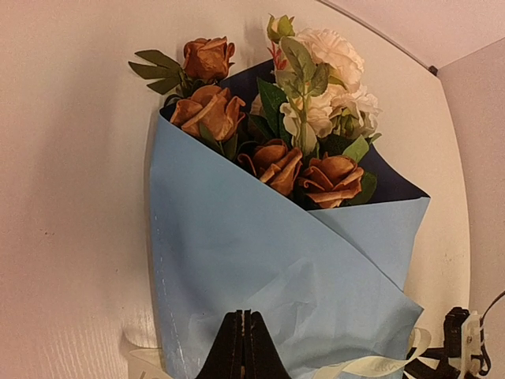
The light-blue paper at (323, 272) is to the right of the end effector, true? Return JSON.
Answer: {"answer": true}
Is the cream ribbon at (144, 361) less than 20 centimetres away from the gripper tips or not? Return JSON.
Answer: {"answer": true}
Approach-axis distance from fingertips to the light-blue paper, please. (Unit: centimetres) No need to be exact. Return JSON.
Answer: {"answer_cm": 7}
